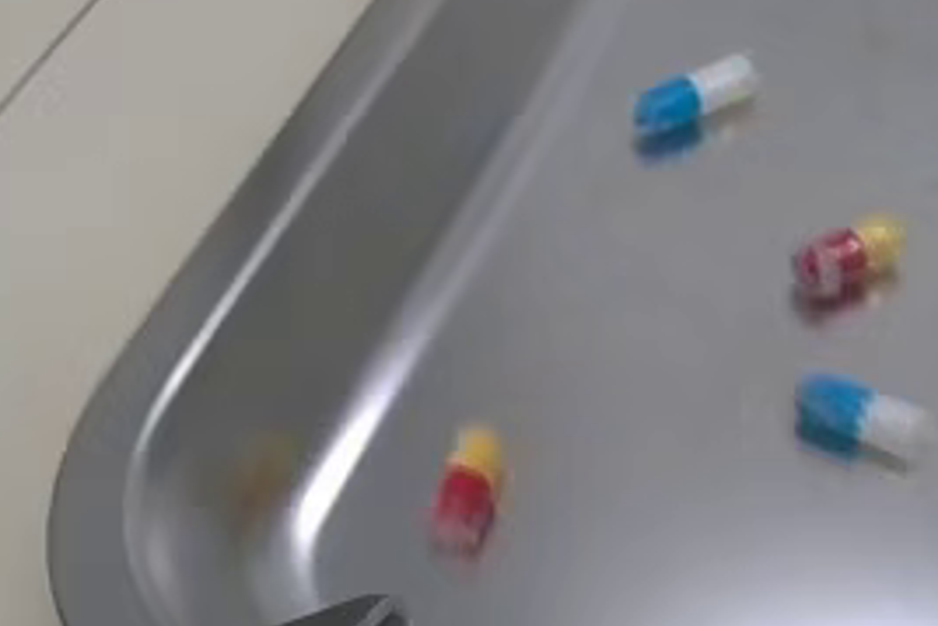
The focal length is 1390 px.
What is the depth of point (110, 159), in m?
0.241
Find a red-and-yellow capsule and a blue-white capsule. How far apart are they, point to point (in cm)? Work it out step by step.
Red-and-yellow capsule: at (474, 470), depth ≈ 20.0 cm
Blue-white capsule: at (691, 96), depth ≈ 24.0 cm
Gap across the image ≈ 7.4 cm
Depth gap = 24.0 − 20.0 = 4.0 cm
Straight-line distance = √(gap across the image² + depth gap²) = √(7.4² + 4.0²) = 8.4 cm
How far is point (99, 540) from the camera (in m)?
0.169
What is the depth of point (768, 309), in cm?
21.6
